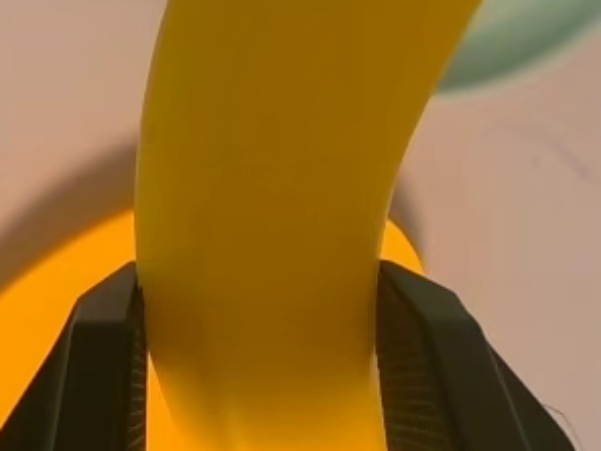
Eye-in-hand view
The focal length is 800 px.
distance the spot at pixel column 557, row 104 and the yellow banana located at column 319, row 100
Measure in cm. Leave out the unit.
Answer: 21.3
What's the camera depth reading for the spot at pixel column 553, row 285 (cm)? Leave out the unit.
Answer: 36.1
Range to the spot at pixel column 557, row 104 (cm)? Leave out the unit.
Answer: 29.8
Distance, the spot at pixel column 242, row 445 to the spot at pixel column 360, row 59 (cm)? Leave out the unit.
Answer: 5.7
Find the distance between the spot at pixel column 317, row 285 and the spot at pixel column 380, row 407. Measure in cm. Leave out the unit.
Answer: 2.4
The yellow banana located at column 319, row 100 is how far from the camera (cm)? Leave out the unit.
Answer: 10.5
Determine whether the spot at pixel column 317, row 285 is located at a distance greater than 21 centimetres from the camera. (Y/N)
Answer: N
